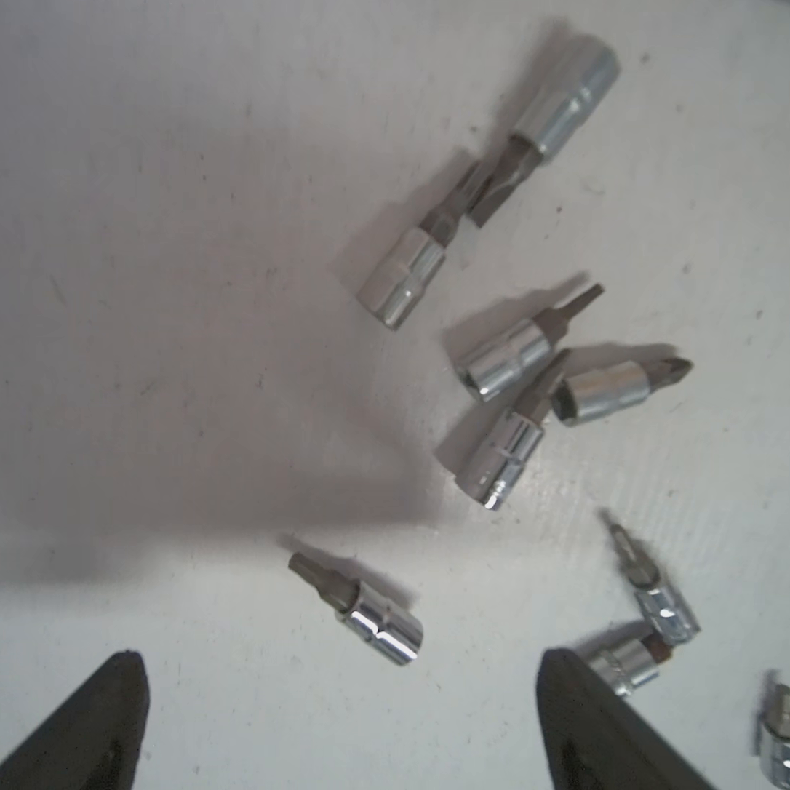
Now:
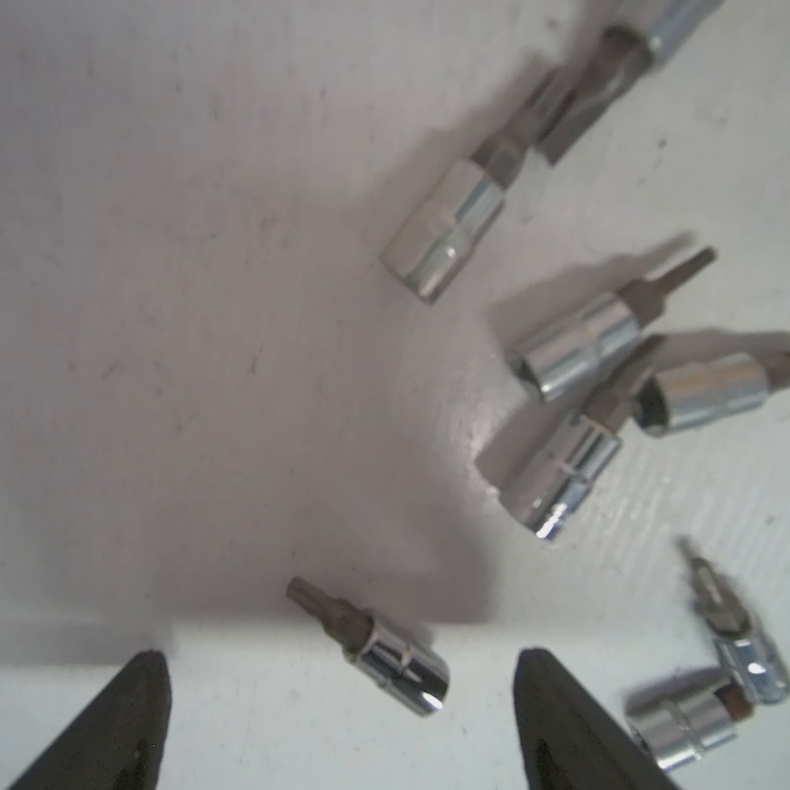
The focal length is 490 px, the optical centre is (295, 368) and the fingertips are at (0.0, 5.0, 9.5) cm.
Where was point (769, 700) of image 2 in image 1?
[680, 640]
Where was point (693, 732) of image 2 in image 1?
[624, 673]
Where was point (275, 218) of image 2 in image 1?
[276, 269]
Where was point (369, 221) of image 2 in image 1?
[347, 270]
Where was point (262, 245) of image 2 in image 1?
[267, 289]
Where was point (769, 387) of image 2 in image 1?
[649, 386]
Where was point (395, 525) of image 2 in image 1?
[374, 506]
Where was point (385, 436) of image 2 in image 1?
[364, 434]
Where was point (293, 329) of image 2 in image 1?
[291, 353]
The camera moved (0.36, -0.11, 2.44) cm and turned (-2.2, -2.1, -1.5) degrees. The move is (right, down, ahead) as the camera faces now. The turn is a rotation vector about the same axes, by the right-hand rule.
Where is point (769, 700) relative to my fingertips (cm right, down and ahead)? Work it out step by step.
Same point in image 1: (680, 640)
Lens distortion: small
Corrected for the turn = (680, 640) rotated by (2.2, 2.1, 1.5) degrees = (694, 634)
Shift in x = 694 - 769 = -75 px
Pixels from centre = 694 - 295 = 399 px
Depth = (focal length * move right - pixels from centre * move ahead) / shift = (490 * 0.36 - 399 * 2.44) / (-75) = (176.4 - 973.56) / (-75) = -797.16 / (-75) = 10.6 cm
Right of the camera: about 10.3 cm
Down from the camera: about 6.8 cm
From the fingertips = (right, down, depth) - fingertips = (10.3, 6.8, 10.6) - (0.0, 5.0, 9.5) = (10.3, 1.8, 1.1) cm
Between the fingers? no
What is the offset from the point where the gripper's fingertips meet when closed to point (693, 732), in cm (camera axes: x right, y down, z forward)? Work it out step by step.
Same point in image 1: (624, 673)
Lens distortion: small
Corrected for the turn = (624, 673) rotated by (2.2, 2.1, 1.5) degrees = (635, 663)
Shift in y = 663 - 732 = -69 px
Pixels from centre = 663 - 368 = 295 px
Depth = (focal length * move down - pixels from centre * move ahead) / shift = (490 * (-0.11) - 295 * 2.44) / (-69) = (-53.9 - 719.8) / (-69) = -773.7 / (-69) = 11.2 cm
Right of the camera: about 9.1 cm
Down from the camera: about 7.8 cm
From the fingertips = (right, down, depth) - fingertips = (9.1, 7.8, 11.2) - (0.0, 5.0, 9.5) = (9.1, 2.8, 1.7) cm
Between the fingers? no
